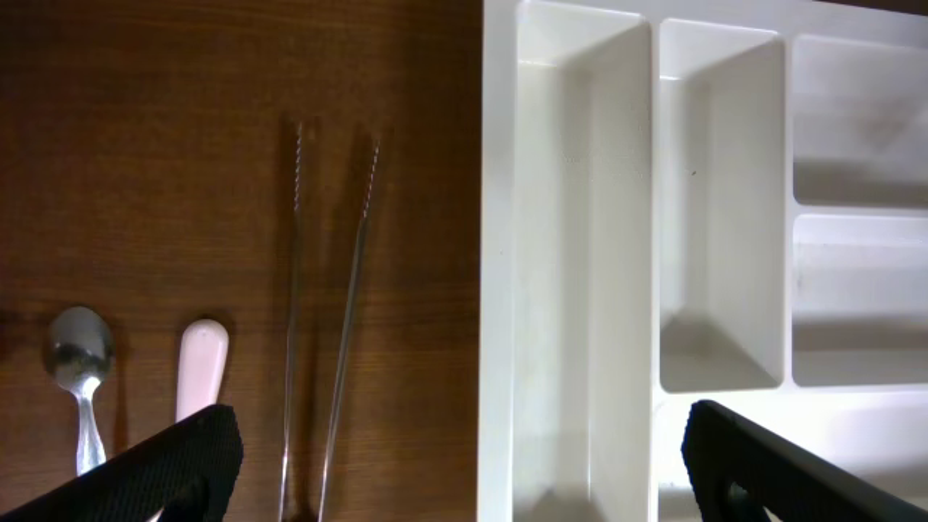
In image terms, which way, right or left, should the gripper shift to go from the spoon at (79, 350) over to the thin metal utensil at (363, 225)?
=> Right.
If you're looking at the spoon at (79, 350) in the image and want to look at the thin metal utensil at (363, 225) next, which way do you shift your gaze, right or left?
=> Right.
